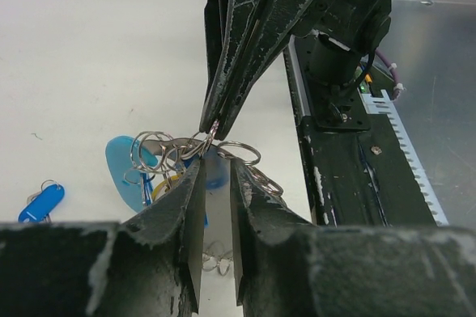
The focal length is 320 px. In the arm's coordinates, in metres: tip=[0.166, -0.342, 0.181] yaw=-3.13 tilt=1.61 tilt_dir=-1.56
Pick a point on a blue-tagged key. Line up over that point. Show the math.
Blue-tagged key: at (44, 200)
Going straight down, the gripper lands at: (216, 275)
Gap right in the image ~ -0.166 m
Gap up in the image ~ 0.064 m
Image right, in the arm's axes = (cos(yaw), sin(yaw)) = (cos(-3.13), sin(-3.13)) = (-1.000, -0.012)
Image up, in the arm's axes = (-sin(yaw), cos(yaw)) = (0.012, -1.000)
Move = gap right * image right + gap up * image up = -0.166 * (-1.000, -0.012) + 0.064 * (0.012, -1.000) = (0.167, -0.062) m
New position = tip + move = (0.166, -0.342) + (0.167, -0.062) = (0.333, -0.404) m
Distance to move = sqrt(0.167**2 + (-0.062)**2) = 0.178 m
Lined up before the move (within 0.02 m)? 0.178 >= 0.02, so no
